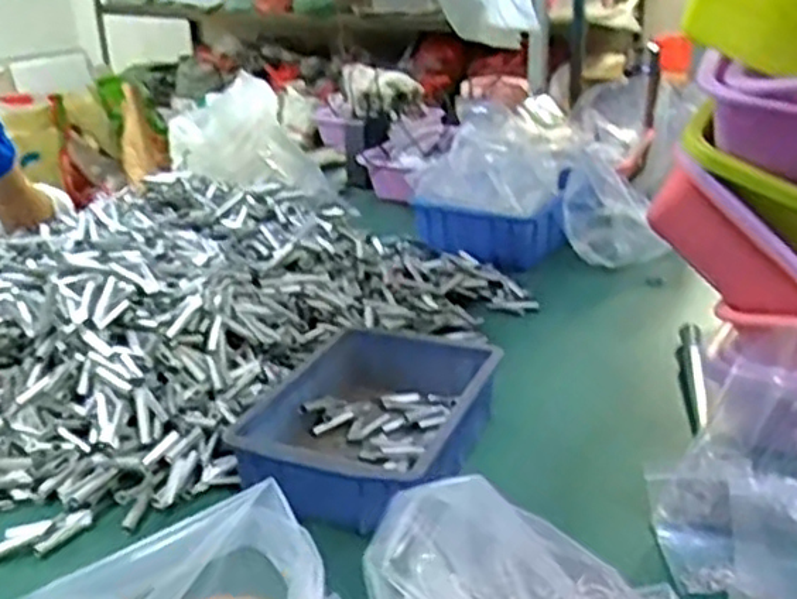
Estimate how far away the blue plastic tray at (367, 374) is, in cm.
78.2
